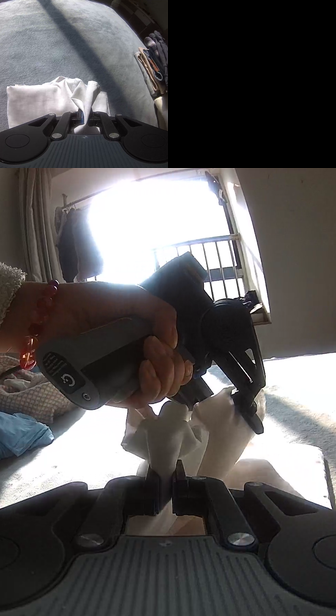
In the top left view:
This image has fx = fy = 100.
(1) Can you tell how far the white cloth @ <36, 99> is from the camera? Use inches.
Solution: 6.1 in
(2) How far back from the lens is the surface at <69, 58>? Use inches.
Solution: 11.0 in
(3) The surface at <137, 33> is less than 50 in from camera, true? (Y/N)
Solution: Y
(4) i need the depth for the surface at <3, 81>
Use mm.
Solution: 182 mm
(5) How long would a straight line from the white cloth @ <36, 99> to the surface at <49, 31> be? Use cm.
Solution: 25.2 cm
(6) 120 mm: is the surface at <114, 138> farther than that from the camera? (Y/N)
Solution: N
